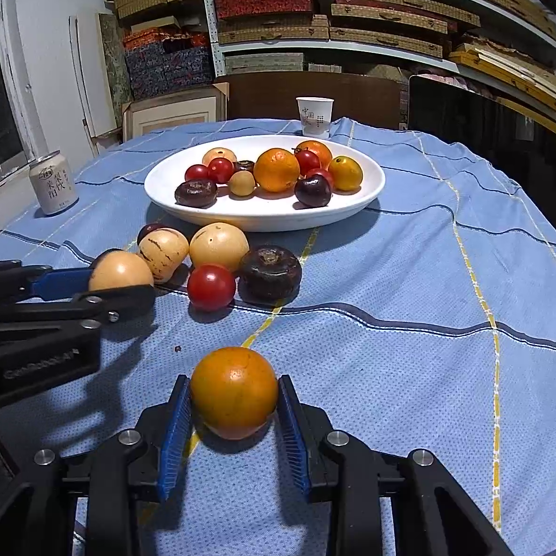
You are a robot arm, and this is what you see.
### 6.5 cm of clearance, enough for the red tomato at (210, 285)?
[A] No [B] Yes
[B]

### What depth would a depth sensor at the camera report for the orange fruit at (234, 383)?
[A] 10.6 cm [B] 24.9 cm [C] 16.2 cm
[A]

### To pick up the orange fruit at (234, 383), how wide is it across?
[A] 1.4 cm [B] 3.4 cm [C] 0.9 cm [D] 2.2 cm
[B]

